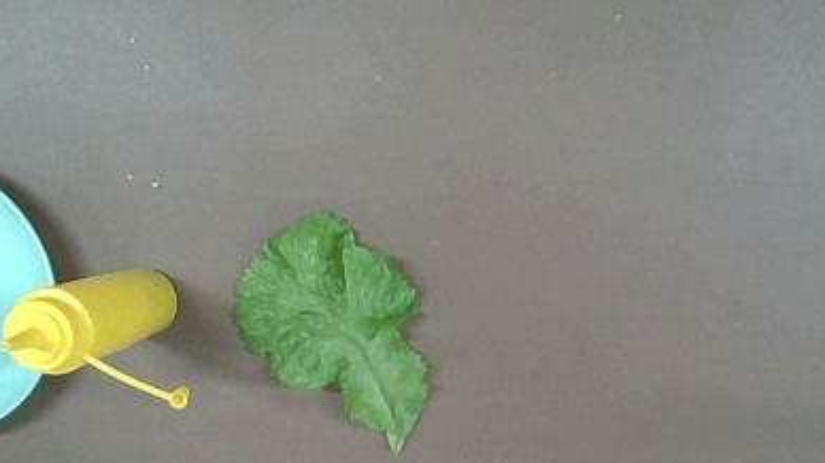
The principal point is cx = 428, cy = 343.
Input: What is the camera-relative position of the green lettuce leaf, in cm, with the axes x forward, y left, z up?
Output: (56.1, 6.4, 0.9)
Input: Suppose the camera sits at the origin with axes x forward, y left, z up. Where, in cm, is the yellow squeeze bottle?
Output: (46.2, 18.6, 1.5)
